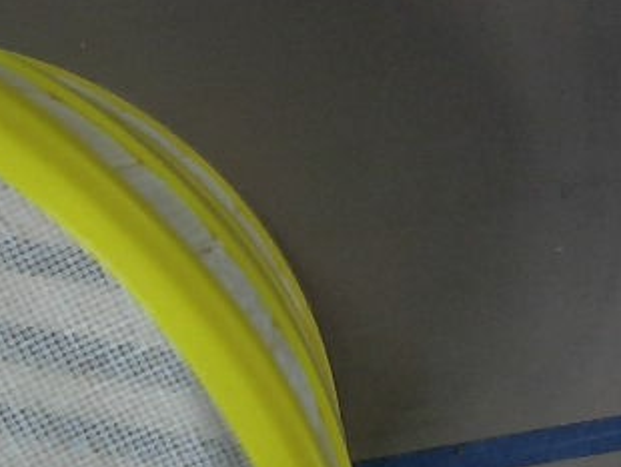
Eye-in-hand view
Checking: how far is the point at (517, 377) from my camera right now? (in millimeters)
Roughly 250mm from the viewpoint.
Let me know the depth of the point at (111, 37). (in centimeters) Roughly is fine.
Its depth is about 24cm.
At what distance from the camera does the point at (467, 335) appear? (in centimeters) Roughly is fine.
It's about 25cm away.
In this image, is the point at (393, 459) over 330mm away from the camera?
no
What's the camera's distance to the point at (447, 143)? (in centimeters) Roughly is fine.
I'd say 24cm.
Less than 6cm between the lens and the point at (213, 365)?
no
